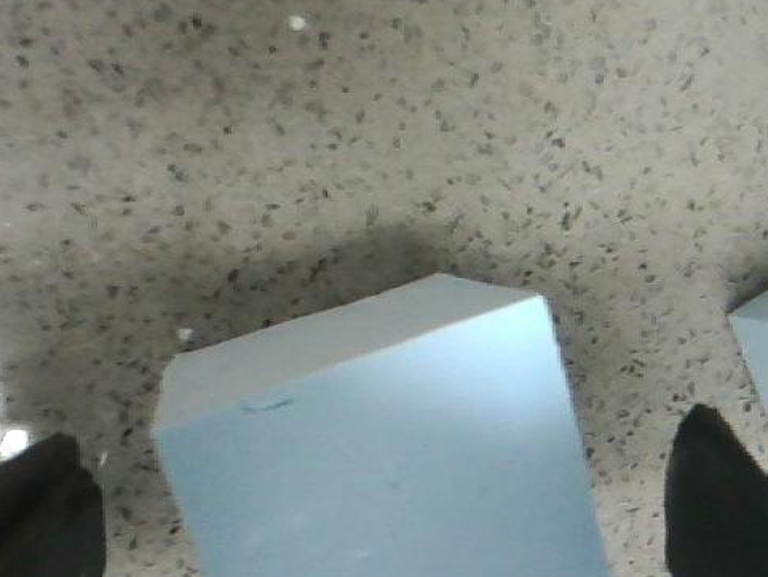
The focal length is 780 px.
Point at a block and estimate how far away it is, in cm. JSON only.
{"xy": [371, 456], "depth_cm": 11.6}
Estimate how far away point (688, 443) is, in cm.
9.7
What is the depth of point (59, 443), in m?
0.088
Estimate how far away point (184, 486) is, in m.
0.109
